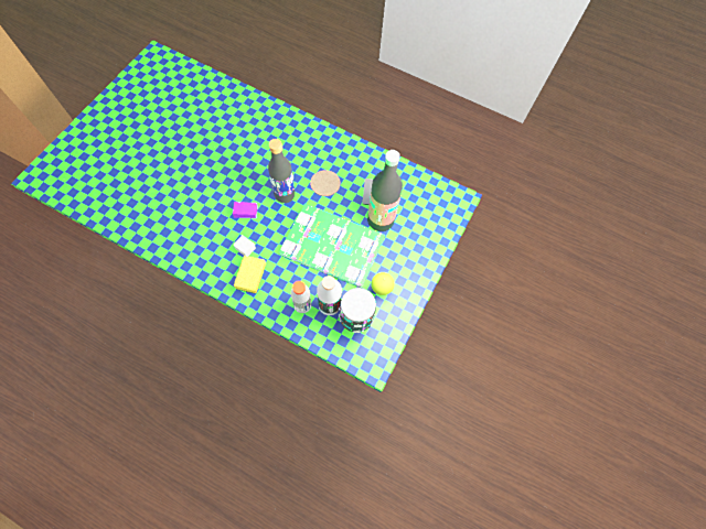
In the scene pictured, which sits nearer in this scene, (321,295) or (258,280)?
(321,295)

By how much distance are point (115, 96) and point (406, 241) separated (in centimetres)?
100.6

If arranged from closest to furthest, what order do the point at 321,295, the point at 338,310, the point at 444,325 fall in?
1. the point at 321,295
2. the point at 338,310
3. the point at 444,325

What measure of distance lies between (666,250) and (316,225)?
77.31 inches

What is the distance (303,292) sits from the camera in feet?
3.651

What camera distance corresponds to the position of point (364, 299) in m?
1.133

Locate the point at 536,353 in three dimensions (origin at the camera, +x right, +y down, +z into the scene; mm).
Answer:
(825, 399, 2135)

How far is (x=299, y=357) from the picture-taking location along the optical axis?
2.092 m

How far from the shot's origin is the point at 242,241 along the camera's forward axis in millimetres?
1265

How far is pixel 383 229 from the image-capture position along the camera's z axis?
4.291 feet

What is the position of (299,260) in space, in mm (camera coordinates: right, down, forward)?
(-142, -10, 1260)

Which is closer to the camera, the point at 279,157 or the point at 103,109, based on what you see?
the point at 279,157

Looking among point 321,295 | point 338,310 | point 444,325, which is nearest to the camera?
point 321,295

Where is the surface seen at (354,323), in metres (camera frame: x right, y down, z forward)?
(0.004, 0.140, 1.128)

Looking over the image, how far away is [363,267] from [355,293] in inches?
5.47

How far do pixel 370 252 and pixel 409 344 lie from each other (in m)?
0.962

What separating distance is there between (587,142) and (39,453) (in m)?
2.992

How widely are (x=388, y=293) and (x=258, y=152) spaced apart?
0.581m

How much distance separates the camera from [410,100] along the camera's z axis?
2.666 m

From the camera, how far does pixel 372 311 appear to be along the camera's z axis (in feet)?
3.680

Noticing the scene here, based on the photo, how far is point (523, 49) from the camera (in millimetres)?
2254

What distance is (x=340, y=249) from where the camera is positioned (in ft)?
4.189
